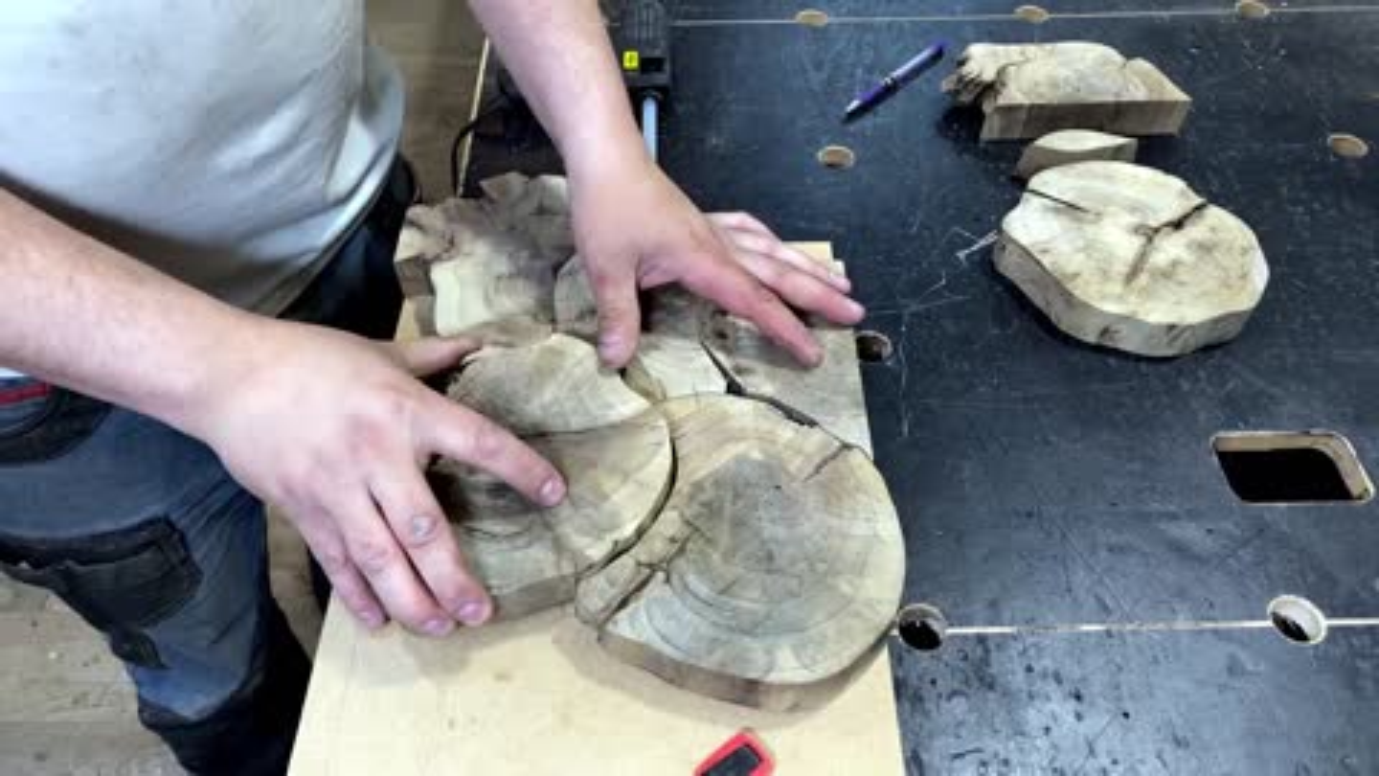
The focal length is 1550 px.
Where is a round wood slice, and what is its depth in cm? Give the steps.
Position in the image: (754, 561)
Endpoints: (670, 682), (837, 441)
Apparent size = sqrt((837 - 670)^2 + (682 - 441)^2) = 293 px
Actual size: about 15.0 cm
Distance from the camera = focal length * actual size / apparent size = 1550 * 15.0 / 293 = 79.4 cm
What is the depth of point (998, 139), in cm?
115.4
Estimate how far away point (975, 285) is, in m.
1.047
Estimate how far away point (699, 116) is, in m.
1.183
